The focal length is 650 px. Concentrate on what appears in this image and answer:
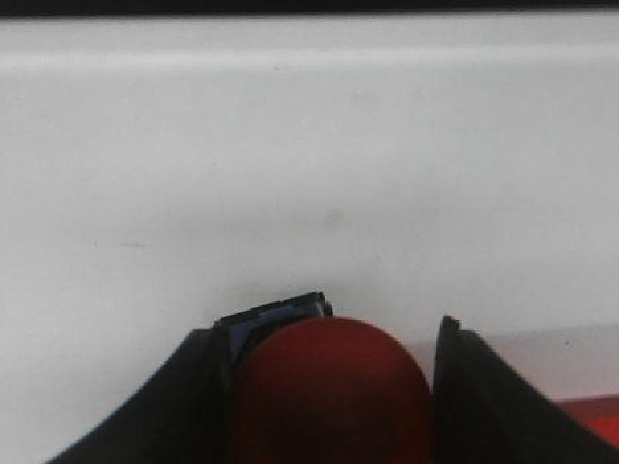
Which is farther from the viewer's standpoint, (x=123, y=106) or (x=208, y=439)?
(x=123, y=106)

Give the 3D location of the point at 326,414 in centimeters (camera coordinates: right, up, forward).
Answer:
(0.3, -3.0, 10.8)

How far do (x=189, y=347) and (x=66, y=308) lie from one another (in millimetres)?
166

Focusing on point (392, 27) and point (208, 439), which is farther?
point (392, 27)

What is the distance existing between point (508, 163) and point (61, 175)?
188 mm

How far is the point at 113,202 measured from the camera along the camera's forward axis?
0.264 metres

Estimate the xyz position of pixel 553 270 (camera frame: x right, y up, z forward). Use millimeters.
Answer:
(107, -17, 282)

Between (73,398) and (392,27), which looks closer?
(73,398)

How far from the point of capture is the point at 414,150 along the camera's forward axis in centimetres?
28.1

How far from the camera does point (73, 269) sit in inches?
10.23

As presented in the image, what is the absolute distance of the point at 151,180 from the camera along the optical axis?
10.49 inches

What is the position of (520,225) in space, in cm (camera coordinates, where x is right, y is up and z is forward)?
(9.3, 0.3, 28.3)

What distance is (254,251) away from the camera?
10.61 inches

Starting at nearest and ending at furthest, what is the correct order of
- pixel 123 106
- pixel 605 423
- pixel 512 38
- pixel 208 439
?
1. pixel 208 439
2. pixel 605 423
3. pixel 123 106
4. pixel 512 38

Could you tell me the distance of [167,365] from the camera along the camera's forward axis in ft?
0.341

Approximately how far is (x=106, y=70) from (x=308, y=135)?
0.086 metres

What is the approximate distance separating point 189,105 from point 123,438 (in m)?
0.207

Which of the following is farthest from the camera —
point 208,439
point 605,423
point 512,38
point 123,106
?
point 512,38

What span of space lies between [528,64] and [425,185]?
0.074 metres

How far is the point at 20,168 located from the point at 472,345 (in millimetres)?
212

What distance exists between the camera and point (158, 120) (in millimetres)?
269

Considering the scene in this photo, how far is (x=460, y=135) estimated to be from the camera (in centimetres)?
28.4

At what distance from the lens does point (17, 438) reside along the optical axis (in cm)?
25.2
